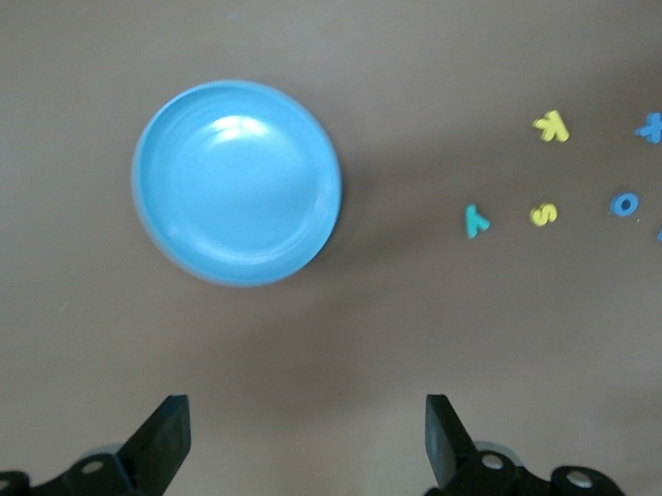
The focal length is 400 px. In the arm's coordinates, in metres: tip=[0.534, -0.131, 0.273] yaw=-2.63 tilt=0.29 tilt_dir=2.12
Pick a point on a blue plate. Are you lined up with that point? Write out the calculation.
Blue plate: pixel (238, 188)
Spot straight below the gripper: (319, 220)
Gap right in the picture: about -0.081 m
Gap up in the picture: about 0.033 m
Picture right, in the arm's axes = (cos(yaw), sin(yaw)) = (cos(-2.63), sin(-2.63)) = (-0.872, -0.490)
Picture up, in the arm's axes = (-sin(yaw), cos(yaw)) = (0.490, -0.872)
Move = gap right * picture right + gap up * picture up = -0.081 * (-0.872, -0.490) + 0.033 * (0.490, -0.872) = (0.087, 0.011) m
New position = tip + move = (0.534, -0.131) + (0.087, 0.011) = (0.621, -0.120) m
Length of the move = sqrt(0.087^2 + 0.011^2) = 0.088 m
Lined up (within 0.02 m)? 0.088 >= 0.02, so no
